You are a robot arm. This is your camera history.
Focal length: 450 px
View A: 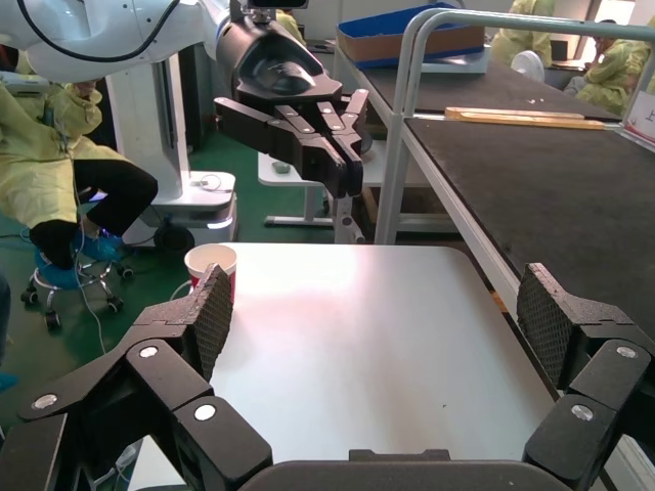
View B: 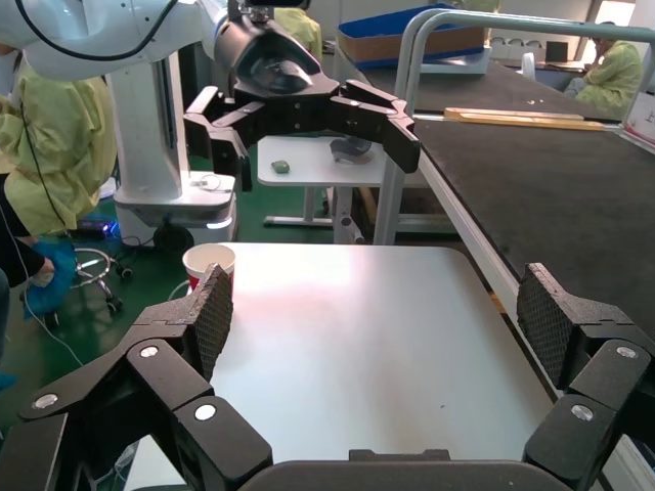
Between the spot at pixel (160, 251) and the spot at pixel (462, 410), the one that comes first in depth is the spot at pixel (462, 410).
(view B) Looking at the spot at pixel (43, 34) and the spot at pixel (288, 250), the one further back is the spot at pixel (288, 250).
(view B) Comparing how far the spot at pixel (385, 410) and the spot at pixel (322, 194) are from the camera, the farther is the spot at pixel (322, 194).
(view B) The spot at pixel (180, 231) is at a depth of 92 inches.
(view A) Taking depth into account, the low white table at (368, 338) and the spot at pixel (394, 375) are 4 inches apart.
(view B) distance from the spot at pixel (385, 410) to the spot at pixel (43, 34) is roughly 24 inches
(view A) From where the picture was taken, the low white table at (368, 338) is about 30 inches away.
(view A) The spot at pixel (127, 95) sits 79 inches from the camera.
